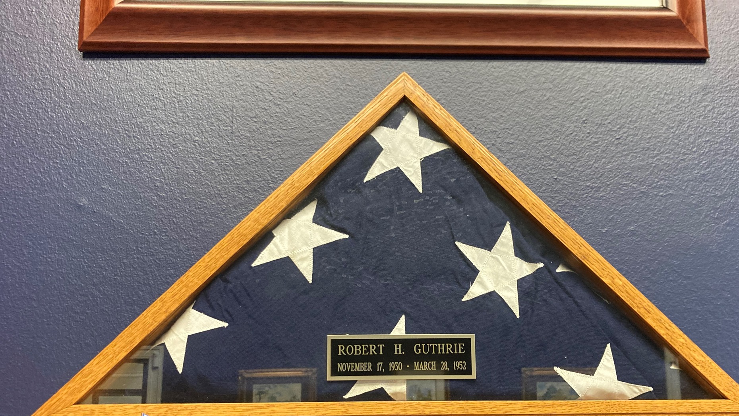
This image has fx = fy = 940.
(1) how long the white star on flag at (x=602, y=382) is? Use a full sentence.
Solution: The object referred to as the white star on flag at (x=602, y=382) is roughly 87 mm long.
(2) So how long's the black nameplate at (x=401, y=357)? Use a full sentence.
Solution: The physical length of the black nameplate at (x=401, y=357) comes to roughly 128 mm.
(3) From this vantage point, how far off is the wooden triangular frame at (x=396, y=410)? Use a full sentence.
Solution: The distance between the lens and the wooden triangular frame at (x=396, y=410) is 811 mm.
(4) Compute the depth of the white star on flag at (x=602, y=382) in camera coordinates. Use a full sentence.
Solution: The white star on flag at (x=602, y=382) has a depth from the camera of 829 mm.
